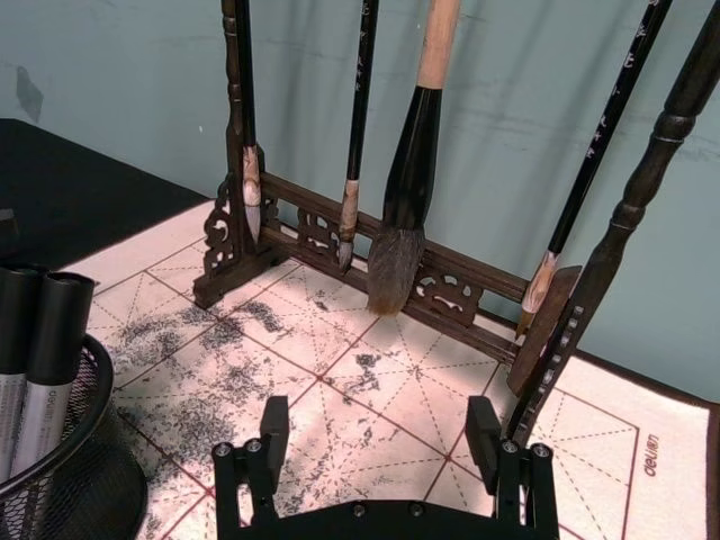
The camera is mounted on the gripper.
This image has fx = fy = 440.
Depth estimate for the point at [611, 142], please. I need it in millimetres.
approx. 296 mm
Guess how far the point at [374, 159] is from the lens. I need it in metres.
approx. 0.392 m
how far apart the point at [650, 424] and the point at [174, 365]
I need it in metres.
approx. 0.334 m
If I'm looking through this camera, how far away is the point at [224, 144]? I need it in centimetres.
approx. 47.2 cm
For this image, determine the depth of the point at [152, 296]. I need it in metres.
approx. 0.365 m
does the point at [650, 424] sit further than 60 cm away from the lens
nope
